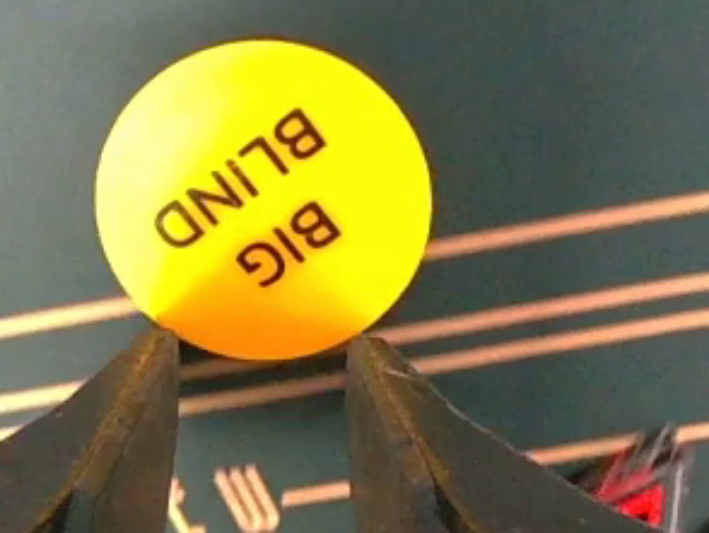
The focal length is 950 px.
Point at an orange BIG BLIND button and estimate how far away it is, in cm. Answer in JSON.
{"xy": [266, 198], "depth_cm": 13.4}
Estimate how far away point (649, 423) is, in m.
0.152
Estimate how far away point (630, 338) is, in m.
0.147
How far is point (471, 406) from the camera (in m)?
0.152
